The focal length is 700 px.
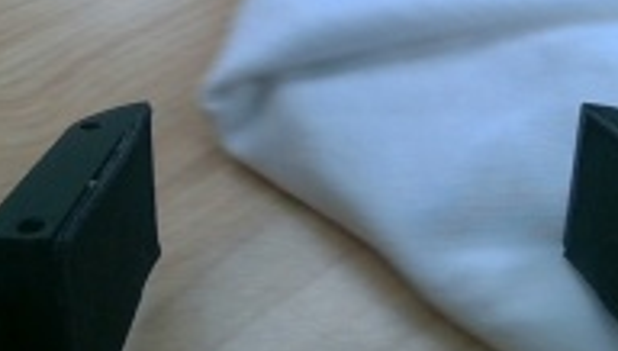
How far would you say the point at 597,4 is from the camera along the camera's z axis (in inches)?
5.20

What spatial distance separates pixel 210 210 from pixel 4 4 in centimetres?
7.0

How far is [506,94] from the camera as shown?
0.118 meters

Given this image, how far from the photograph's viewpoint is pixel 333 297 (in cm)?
11.7

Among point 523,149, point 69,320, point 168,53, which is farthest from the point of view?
point 168,53

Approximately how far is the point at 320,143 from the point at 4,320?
2.38 inches

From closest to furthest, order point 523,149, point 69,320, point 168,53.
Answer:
1. point 69,320
2. point 523,149
3. point 168,53

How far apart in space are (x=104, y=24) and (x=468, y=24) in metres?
0.076

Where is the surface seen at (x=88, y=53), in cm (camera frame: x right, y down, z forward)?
(-4.6, -2.5, 14.2)

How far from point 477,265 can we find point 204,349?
0.146ft

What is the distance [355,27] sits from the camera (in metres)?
0.121

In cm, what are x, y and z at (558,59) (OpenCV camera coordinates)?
(4.5, -2.1, 12.4)

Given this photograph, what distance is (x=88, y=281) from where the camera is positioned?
0.073m

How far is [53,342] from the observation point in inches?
2.73

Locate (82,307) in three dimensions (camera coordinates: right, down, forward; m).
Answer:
(-0.023, 0.013, 0.071)

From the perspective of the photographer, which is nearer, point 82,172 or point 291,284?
point 82,172

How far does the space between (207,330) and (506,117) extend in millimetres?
59

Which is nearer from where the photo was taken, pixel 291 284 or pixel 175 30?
pixel 291 284

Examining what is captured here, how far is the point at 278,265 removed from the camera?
4.71 inches

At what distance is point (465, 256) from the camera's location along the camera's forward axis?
0.322ft

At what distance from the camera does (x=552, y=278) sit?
0.094 metres

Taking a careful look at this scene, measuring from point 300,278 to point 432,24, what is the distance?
0.166ft

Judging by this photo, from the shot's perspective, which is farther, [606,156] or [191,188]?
[191,188]
